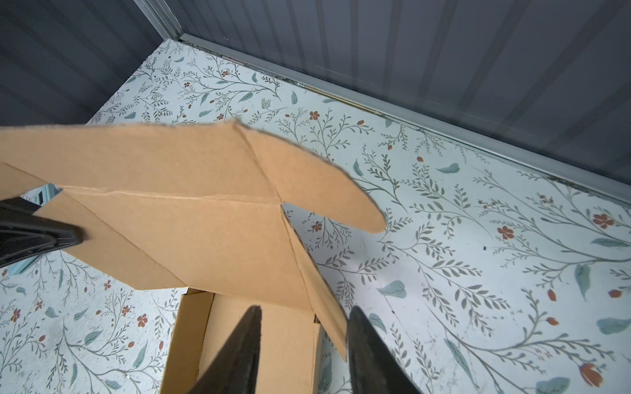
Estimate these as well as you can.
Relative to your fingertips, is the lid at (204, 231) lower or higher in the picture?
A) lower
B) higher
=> B)
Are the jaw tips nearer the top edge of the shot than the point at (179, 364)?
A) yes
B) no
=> A)
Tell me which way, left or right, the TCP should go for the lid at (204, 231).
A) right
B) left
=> B)
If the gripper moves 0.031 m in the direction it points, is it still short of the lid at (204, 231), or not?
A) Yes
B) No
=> A)
